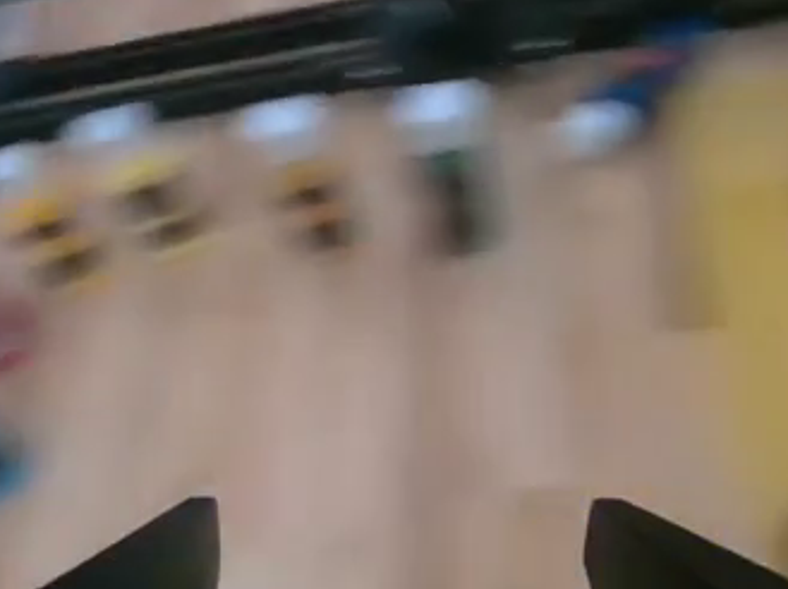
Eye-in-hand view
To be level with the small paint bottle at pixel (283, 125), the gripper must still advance 30.5 cm.
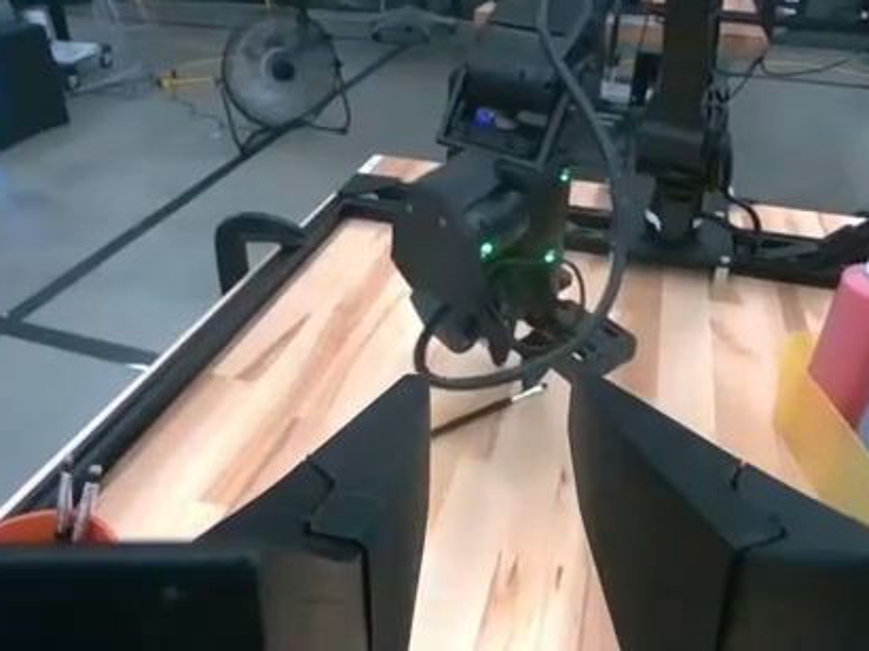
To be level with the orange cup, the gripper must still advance 15.0 cm.
